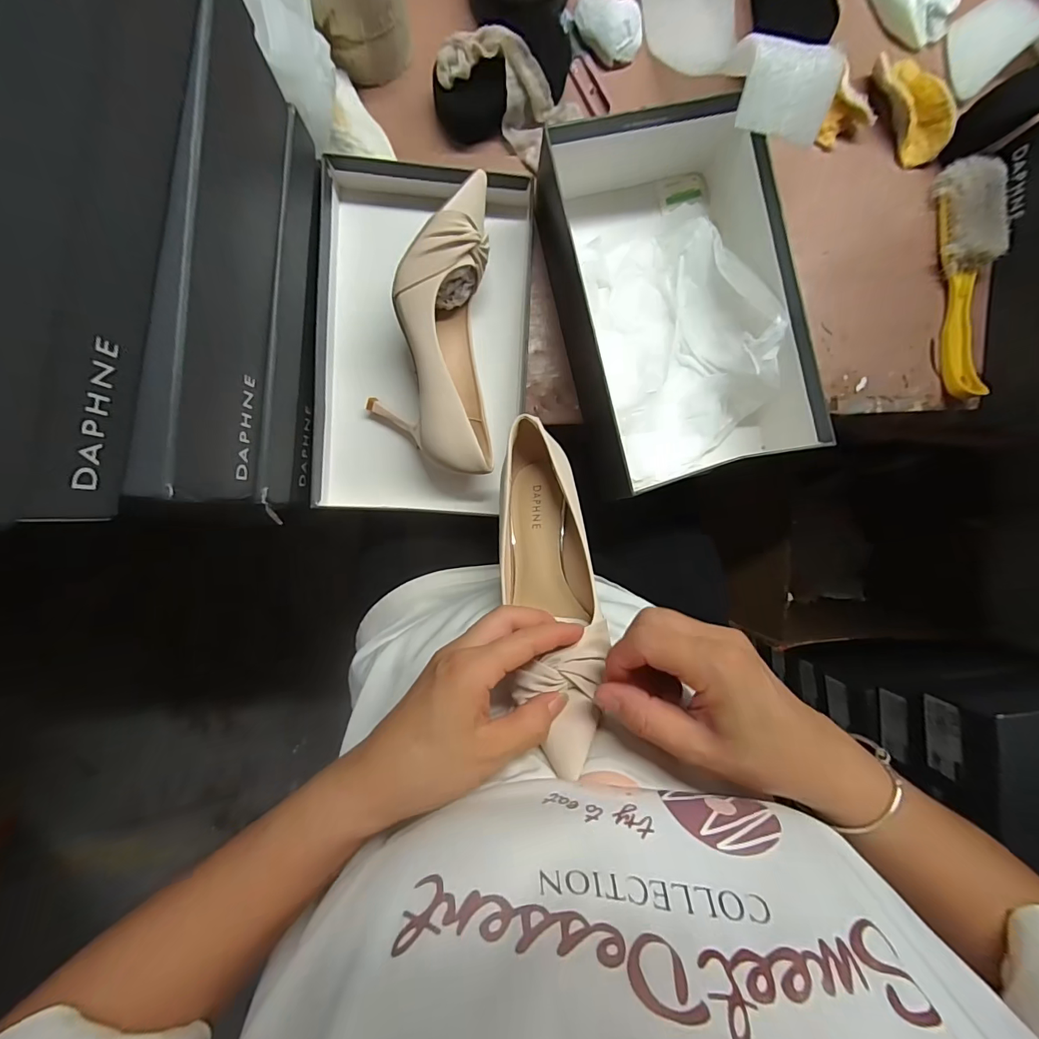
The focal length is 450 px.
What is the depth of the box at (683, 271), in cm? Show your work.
Opposite edges: (634, 111), (718, 468)
True size ≈ 34.1 cm
Apparent size = √((718 - 634)² + (468 - 111)²) = 367 px
Distance from the camera = focal length · true size / apparent size = 450 · 34.1 / 367 = 41.8 cm
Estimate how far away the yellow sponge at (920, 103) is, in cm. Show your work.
Opposite edges: (882, 52), (918, 168)
True size ≈ 12.0 cm
Apparent size = √((918 - 882)² + (168 - 52)²) = 121 px
Distance from the camera = focal length · true size / apparent size = 450 · 12.0 / 121 = 44.6 cm
